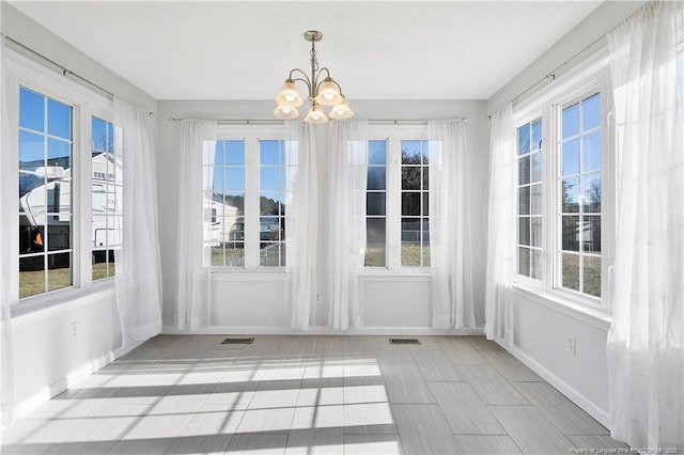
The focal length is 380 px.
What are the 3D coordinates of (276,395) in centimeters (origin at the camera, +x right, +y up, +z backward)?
(-50, -128, -292)

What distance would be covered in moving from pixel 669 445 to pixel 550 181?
201cm

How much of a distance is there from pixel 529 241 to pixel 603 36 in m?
1.82

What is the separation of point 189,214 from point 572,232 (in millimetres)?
3827

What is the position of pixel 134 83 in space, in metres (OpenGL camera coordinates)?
(-2.16, 1.50, -4.00)

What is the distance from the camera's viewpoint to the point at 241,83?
3.94m

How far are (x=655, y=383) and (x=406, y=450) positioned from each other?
4.40ft

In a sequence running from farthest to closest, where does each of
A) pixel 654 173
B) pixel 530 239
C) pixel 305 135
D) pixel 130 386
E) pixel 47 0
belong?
1. pixel 305 135
2. pixel 530 239
3. pixel 130 386
4. pixel 47 0
5. pixel 654 173

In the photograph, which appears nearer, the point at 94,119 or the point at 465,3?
the point at 465,3

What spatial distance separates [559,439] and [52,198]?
13.1ft

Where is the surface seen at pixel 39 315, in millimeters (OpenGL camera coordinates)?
(-2178, -634, -2760)

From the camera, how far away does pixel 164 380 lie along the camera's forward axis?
10.4 feet

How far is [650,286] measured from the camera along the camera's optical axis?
2.02 m

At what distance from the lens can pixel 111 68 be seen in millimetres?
3600

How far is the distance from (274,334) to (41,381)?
221cm

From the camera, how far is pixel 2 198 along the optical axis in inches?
94.4

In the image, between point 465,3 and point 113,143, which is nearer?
point 465,3

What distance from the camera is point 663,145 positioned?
6.53ft

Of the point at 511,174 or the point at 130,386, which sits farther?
the point at 511,174

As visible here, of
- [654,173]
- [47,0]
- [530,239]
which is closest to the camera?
[654,173]

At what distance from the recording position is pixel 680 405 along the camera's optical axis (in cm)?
191

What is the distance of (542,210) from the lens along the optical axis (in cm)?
341

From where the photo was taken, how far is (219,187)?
15.0 ft
